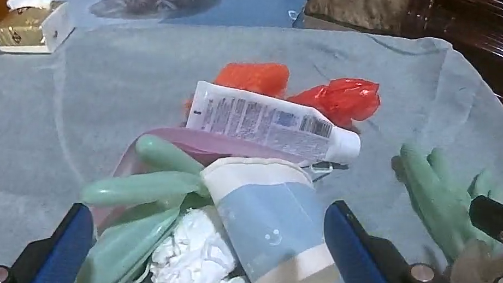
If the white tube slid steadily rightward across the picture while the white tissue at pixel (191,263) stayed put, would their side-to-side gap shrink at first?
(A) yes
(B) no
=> (B) no
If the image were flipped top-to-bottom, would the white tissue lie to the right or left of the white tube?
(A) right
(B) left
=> (B) left
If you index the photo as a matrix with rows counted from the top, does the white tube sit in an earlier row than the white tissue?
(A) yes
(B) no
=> (A) yes
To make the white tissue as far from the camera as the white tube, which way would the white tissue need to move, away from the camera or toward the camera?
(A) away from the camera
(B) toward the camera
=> (A) away from the camera
